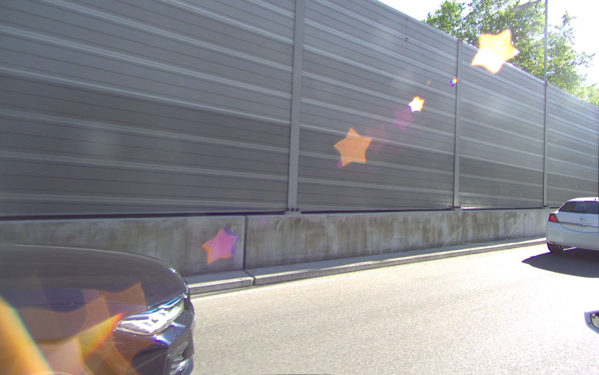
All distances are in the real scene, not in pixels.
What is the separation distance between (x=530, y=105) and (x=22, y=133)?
13216 mm

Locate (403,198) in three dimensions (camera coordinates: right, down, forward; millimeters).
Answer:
(2428, 210, 7351)

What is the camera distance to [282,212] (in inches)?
222

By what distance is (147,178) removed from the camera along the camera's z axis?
4.59 m

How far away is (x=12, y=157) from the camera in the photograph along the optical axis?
3839 millimetres

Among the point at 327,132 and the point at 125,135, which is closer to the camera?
the point at 125,135

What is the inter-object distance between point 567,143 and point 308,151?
11.8 metres

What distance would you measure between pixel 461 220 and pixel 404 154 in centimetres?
254

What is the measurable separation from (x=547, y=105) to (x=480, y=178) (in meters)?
4.95

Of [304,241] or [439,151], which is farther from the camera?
[439,151]

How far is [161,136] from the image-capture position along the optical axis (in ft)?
15.4

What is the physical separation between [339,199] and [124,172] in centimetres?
392

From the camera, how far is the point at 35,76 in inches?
155

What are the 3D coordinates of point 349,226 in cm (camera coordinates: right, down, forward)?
(97, 72, 626)

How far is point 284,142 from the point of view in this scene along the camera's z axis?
18.8 feet

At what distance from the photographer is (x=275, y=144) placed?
5.66 metres

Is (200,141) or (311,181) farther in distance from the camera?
(311,181)

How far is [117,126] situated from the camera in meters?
4.40

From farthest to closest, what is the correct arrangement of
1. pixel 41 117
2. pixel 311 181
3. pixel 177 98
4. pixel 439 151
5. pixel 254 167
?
pixel 439 151, pixel 311 181, pixel 254 167, pixel 177 98, pixel 41 117

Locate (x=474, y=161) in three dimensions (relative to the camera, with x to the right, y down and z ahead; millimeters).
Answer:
(4912, -769, 8757)

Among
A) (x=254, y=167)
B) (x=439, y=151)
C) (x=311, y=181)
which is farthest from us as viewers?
(x=439, y=151)

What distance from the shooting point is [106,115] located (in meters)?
4.33

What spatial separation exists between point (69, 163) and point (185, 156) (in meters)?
1.49
